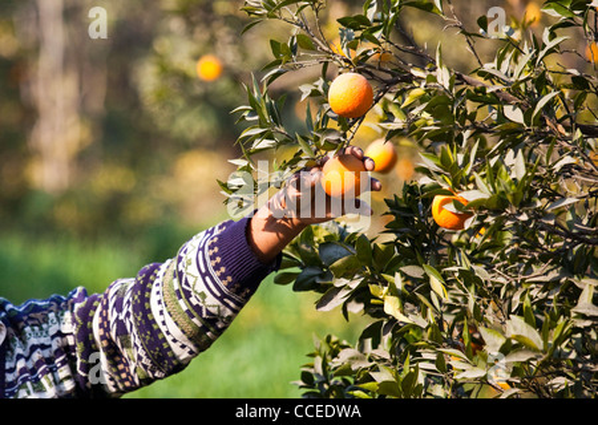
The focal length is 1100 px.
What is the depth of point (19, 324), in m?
1.918
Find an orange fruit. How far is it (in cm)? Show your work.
Pixel: (350, 94)
Endpoints: (346, 73), (355, 117)
Size in the image = √((355 - 346)² + (117 - 73)²) = 45 px
Physical size ≈ 6.1 cm
Depth = focal length × physical size / size in the image = 1100 × 6.1 / 45 = 149.1 cm
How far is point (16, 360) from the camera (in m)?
1.876
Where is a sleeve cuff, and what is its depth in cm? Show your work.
Pixel: (238, 259)
Endpoints: (222, 223), (254, 291)
Size in the image = √((254 - 222)² + (291 - 223)²) = 75 px
Physical size ≈ 11.8 cm
Depth = focal length × physical size / size in the image = 1100 × 11.8 / 75 = 173.1 cm
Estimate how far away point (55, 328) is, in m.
1.928
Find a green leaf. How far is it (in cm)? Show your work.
Pixel: (332, 298)
Endpoints: (316, 308), (350, 288)
Size in the image = √((350 - 316)² + (308 - 288)²) = 39 px
Physical size ≈ 5.7 cm
Depth = focal length × physical size / size in the image = 1100 × 5.7 / 39 = 160.8 cm
